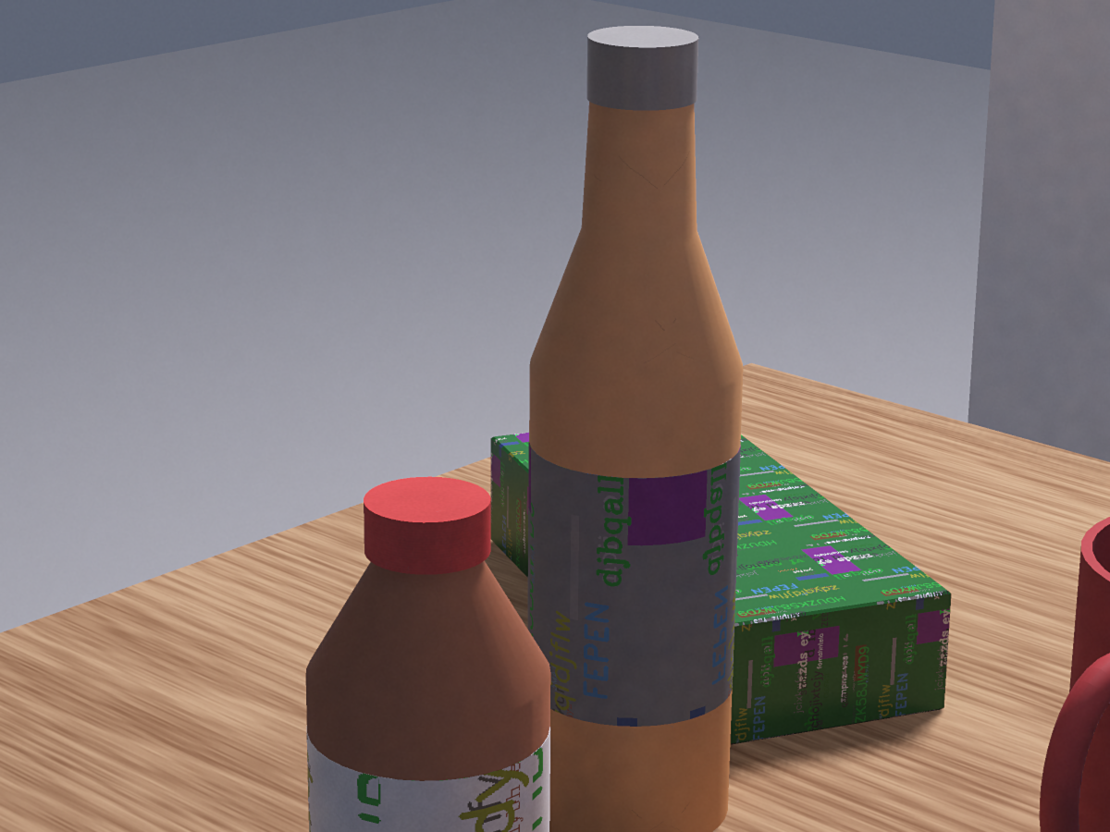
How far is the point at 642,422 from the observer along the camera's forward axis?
28.51 inches

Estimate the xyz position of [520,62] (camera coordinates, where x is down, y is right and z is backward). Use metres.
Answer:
(-0.808, -0.079, -6.092)

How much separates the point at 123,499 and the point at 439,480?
9.429ft

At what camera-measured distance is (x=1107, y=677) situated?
681 mm

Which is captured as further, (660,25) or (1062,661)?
(660,25)

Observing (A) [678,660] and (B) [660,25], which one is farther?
(B) [660,25]

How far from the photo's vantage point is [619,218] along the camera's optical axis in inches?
28.40

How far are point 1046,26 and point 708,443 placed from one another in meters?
0.611

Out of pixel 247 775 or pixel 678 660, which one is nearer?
pixel 678 660

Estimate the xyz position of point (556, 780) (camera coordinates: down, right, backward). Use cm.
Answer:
(10.5, 0.0, -77.0)

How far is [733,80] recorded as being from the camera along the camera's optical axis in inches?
233.28

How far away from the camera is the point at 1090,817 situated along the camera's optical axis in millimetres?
723

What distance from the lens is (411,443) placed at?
12.061ft

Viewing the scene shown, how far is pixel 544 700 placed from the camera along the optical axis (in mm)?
636

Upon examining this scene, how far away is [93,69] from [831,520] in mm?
5256

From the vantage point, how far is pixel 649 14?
6.658 m

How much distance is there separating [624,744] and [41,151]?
464.8 cm
